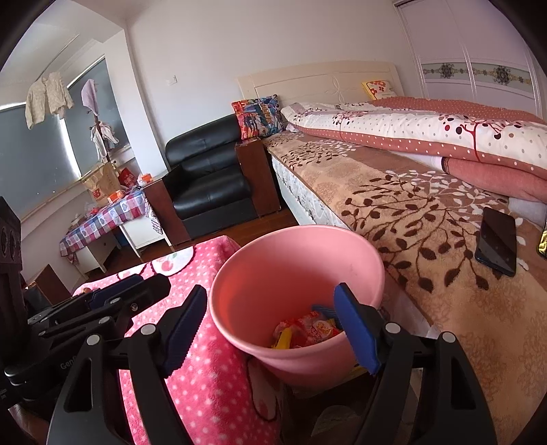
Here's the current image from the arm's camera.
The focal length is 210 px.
distance from camera to the spot at (208, 96)? 160.4 centimeters
Is the brown leaf-pattern bedspread at (427, 223) nearer the camera than the spot at (236, 183), or is it the reverse? the brown leaf-pattern bedspread at (427, 223)
Give me the direct distance from the spot at (288, 243) to the spot at (440, 229). 25.2 centimeters
